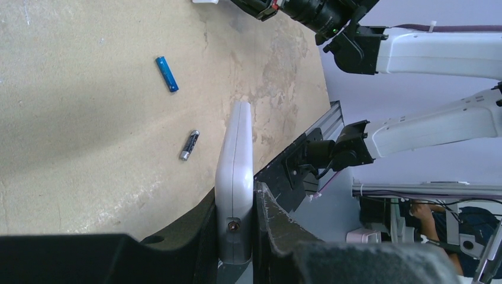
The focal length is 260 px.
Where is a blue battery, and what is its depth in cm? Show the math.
Location: (163, 65)
Endpoints: (159, 57), (175, 91)
Size in the image = sqrt((175 - 159)**2 + (91 - 57)**2) = 38 px
Physical size ~ 4.2 cm
Depth = focal length * physical size / size in the image = 260 * 4.2 / 38 = 28.7 cm
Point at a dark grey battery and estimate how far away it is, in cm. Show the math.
Location: (194, 136)
Endpoints: (183, 159), (197, 131)
Size in the image = sqrt((197 - 183)**2 + (159 - 131)**2) = 31 px
Physical size ~ 4.2 cm
Depth = focal length * physical size / size in the image = 260 * 4.2 / 31 = 35.2 cm
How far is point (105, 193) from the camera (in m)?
0.247
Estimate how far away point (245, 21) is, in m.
0.450
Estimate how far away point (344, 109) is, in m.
0.797
